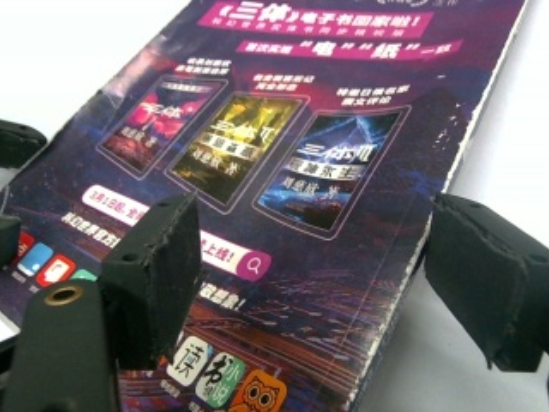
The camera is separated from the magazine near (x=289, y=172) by 0.149 m.
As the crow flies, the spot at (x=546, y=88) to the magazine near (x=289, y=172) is 0.116 m.
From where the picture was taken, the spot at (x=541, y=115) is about 0.148 m away.
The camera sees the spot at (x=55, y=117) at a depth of 0.224 m.
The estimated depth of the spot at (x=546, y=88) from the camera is 0.155 m.
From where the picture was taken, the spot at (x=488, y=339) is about 0.075 m away.
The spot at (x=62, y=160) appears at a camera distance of 0.184 m.
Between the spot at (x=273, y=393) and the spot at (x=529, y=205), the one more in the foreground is the spot at (x=273, y=393).
